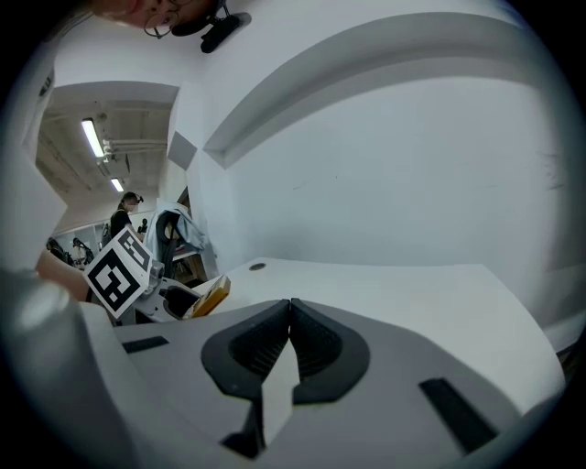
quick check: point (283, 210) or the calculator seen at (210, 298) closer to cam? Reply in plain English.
Weighing point (283, 210) against the calculator seen at (210, 298) for camera distance, the nearer is the calculator seen at (210, 298).
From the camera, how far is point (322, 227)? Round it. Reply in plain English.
Relative to the camera, point (322, 227) sits at a depth of 55 cm.
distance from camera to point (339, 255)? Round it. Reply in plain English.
The z-distance from the camera to point (339, 255) is 53 cm.
